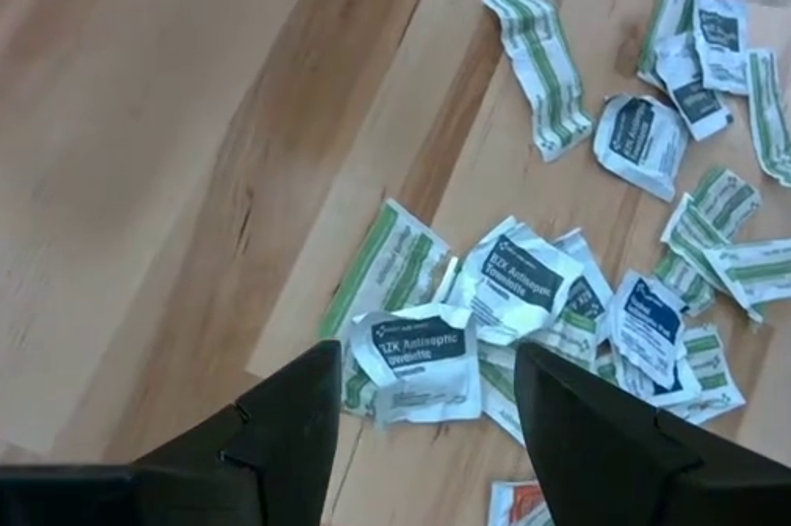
Question: If the white sachet near [641, 138] and the long green-striped strip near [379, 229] were accidentally swapped, on which side of the long green-striped strip would the white sachet near [641, 138] then be, left or right?
A: right
B: left
Answer: B

Question: Someone named the side of the white sachet near [641, 138] that the long green-striped strip is on and got it wrong. Which side did they name, left or right?
A: right
B: left
Answer: A

